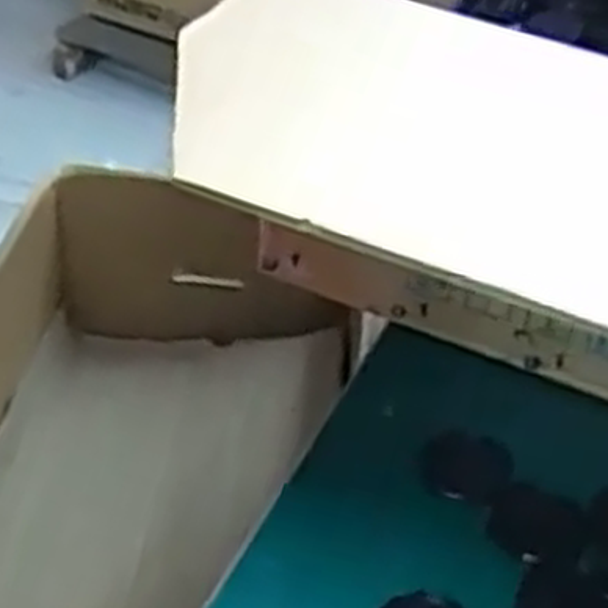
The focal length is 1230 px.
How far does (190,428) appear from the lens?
4.453 feet

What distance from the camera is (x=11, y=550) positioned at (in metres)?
1.318

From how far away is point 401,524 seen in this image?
0.633m

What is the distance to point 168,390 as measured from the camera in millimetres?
1435

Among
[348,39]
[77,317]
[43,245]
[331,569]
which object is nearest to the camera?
[331,569]

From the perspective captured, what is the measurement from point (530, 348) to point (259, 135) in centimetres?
20.8

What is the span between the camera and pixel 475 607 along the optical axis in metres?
0.605

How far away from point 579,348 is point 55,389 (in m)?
0.873

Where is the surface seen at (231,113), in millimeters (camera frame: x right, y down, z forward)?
(-44, -115, 743)

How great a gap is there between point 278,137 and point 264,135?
0.011 meters

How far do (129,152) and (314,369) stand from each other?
2.253 ft

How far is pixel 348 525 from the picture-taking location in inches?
24.41

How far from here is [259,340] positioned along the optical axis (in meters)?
1.569

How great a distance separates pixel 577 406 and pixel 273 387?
709mm

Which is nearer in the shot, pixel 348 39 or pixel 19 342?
pixel 348 39

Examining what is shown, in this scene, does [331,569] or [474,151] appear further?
[474,151]

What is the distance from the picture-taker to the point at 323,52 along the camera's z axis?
0.684m

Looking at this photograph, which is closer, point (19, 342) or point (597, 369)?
point (597, 369)

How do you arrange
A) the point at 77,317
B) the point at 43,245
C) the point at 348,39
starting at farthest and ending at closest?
1. the point at 77,317
2. the point at 43,245
3. the point at 348,39

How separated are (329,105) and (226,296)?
2.789 ft

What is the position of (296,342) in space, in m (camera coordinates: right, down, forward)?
(-0.008, 0.048, 1.528)

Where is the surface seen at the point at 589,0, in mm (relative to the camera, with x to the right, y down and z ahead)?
(247, -262, 1048)

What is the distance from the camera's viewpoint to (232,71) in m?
0.725
